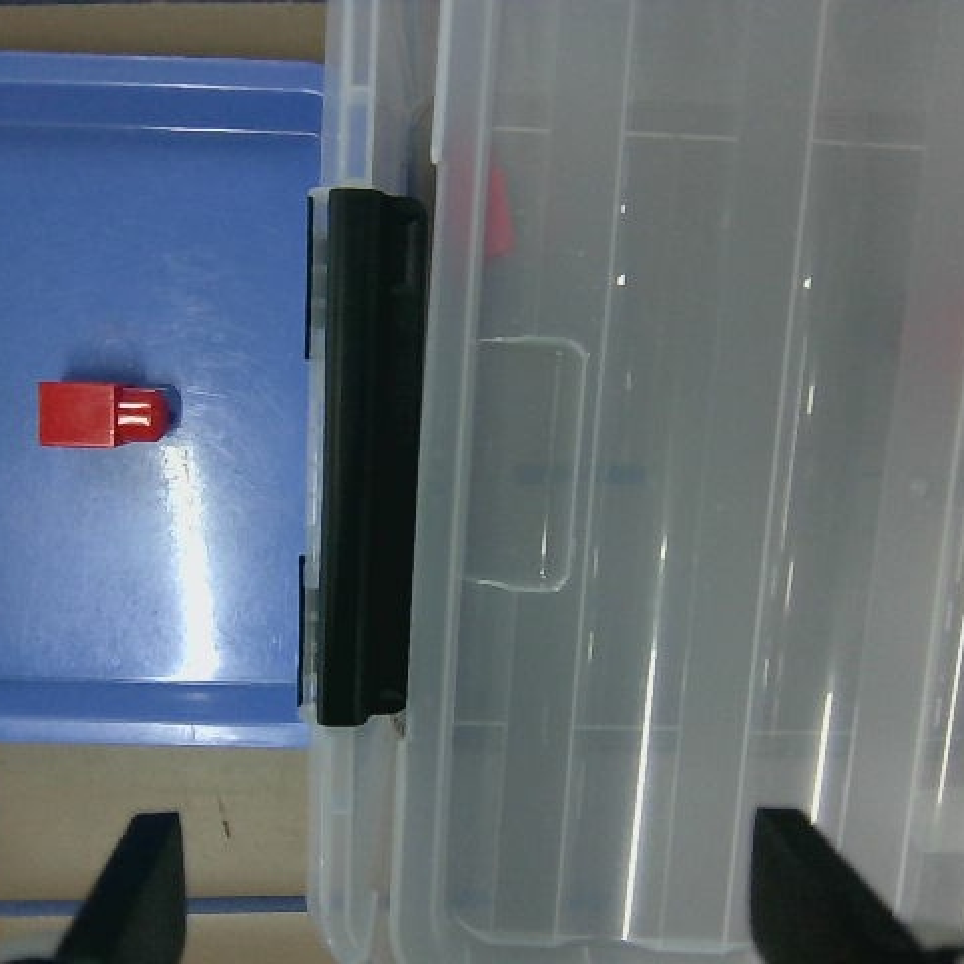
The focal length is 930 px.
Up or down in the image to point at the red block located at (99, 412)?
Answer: up
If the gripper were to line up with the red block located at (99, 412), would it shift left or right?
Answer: left
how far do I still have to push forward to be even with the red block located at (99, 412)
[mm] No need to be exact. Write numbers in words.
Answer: two hundred eighty-six millimetres
